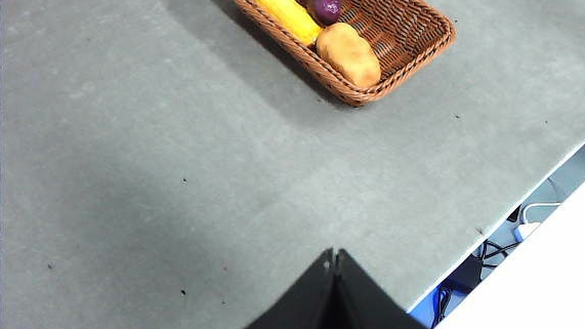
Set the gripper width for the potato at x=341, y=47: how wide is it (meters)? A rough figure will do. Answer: 0.05 meters.
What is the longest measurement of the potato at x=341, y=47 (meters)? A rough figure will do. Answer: 0.09 meters.
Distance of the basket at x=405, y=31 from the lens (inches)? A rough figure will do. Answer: 25 inches.
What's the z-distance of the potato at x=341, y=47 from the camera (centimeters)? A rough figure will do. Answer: 54 centimeters.
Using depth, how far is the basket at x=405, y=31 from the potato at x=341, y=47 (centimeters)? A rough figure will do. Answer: 13 centimeters.
